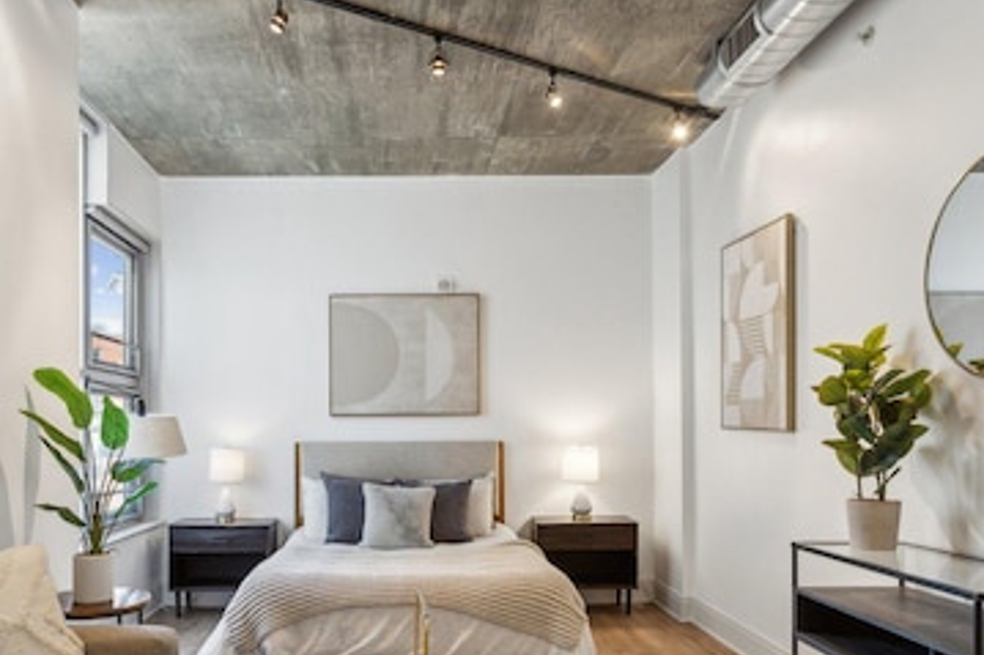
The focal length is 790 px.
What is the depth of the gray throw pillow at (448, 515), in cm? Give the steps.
Edge pixels: (450, 480), (450, 543)
Real size ~ 38.8 cm
Size in pixels = 543 - 480 = 63 px
Depth = focal length * real size / size in pixels = 790 * 38.8 / 63 = 486.5 cm
